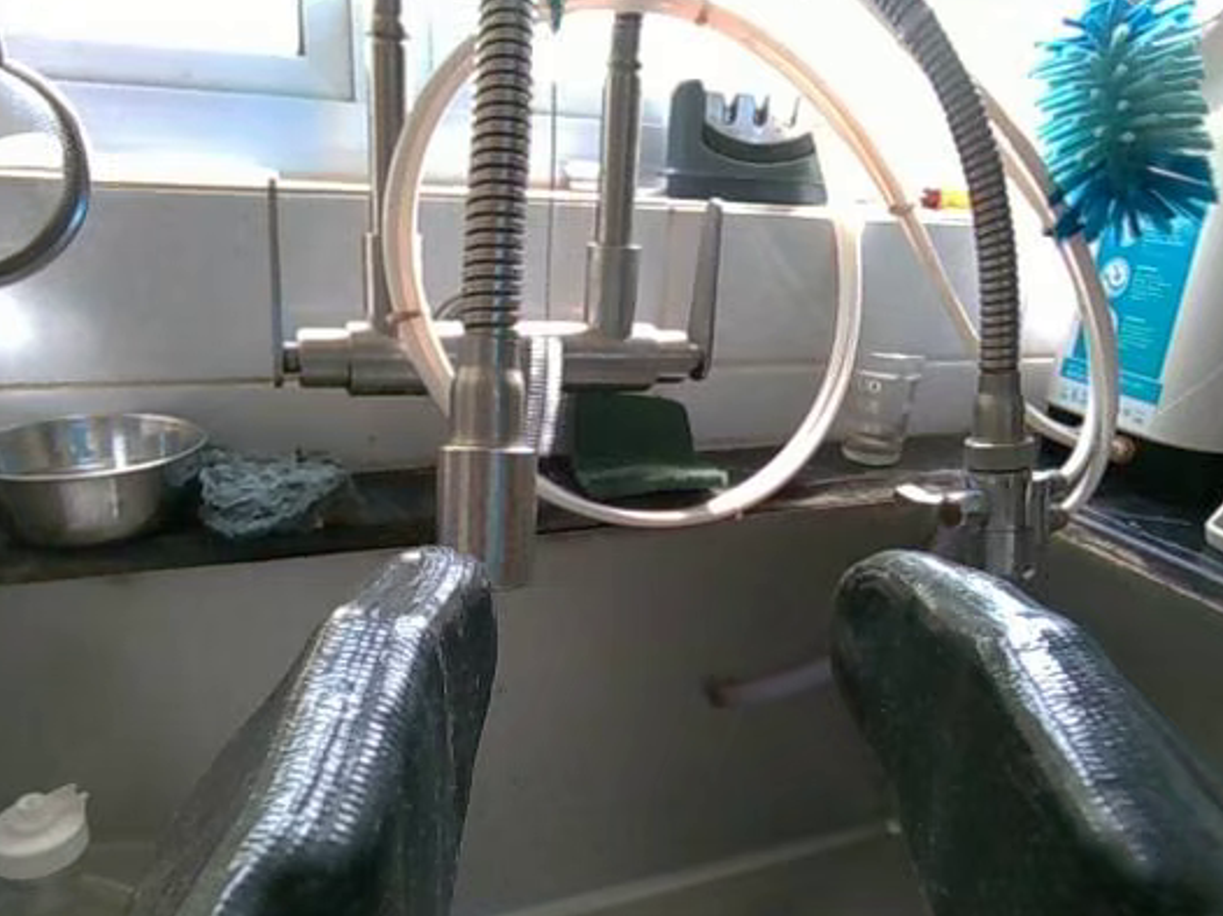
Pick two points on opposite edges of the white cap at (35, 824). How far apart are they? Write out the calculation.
Physical size ≈ 2.7 cm
Opposite edges: (29, 793), (47, 875)
Size in the image = √((47 - 29)² + (875 - 793)²) = 84 px
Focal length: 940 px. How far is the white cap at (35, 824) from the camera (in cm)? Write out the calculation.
Distance from the camera = focal length · physical size / size in the image = 940 · 2.7 / 84 = 30.2 cm
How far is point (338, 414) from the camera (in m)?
0.397
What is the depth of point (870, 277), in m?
0.484
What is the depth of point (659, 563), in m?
0.434
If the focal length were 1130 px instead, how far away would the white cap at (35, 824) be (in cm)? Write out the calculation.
Distance from the camera = focal length · physical size / size in the image = 1130 · 2.7 / 84 = 36.3 cm
